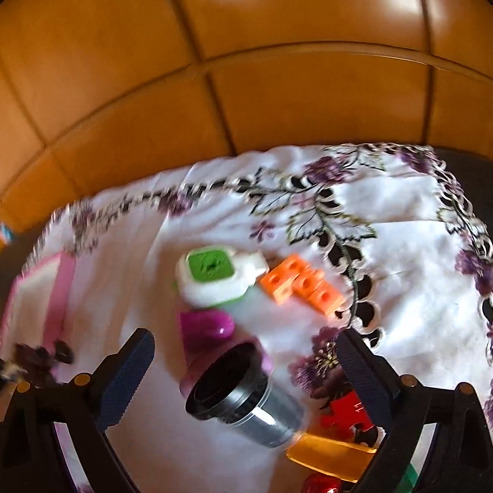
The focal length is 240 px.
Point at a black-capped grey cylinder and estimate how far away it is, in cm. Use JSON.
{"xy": [246, 405], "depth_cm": 10.6}
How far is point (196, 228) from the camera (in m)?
0.278
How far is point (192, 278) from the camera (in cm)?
18.3
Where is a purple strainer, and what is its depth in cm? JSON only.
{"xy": [208, 328], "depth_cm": 17.7}
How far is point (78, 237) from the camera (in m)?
0.345
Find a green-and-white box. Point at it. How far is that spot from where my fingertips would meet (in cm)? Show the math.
Where the fingertips would meet: at (247, 326), depth ≈ 12.9 cm
Green-and-white box: at (215, 274), depth ≈ 18.7 cm
Ahead = object depth - fingertip depth = 18.7 - 12.9 = 5.8 cm
Right of the fingertips ≈ -2.5 cm
Down from the fingertips ≈ -2.6 cm
Total distance = √(ahead² + right² + down²) = √(5.8² + (-2.5)² + (-2.6)²) = 6.8 cm
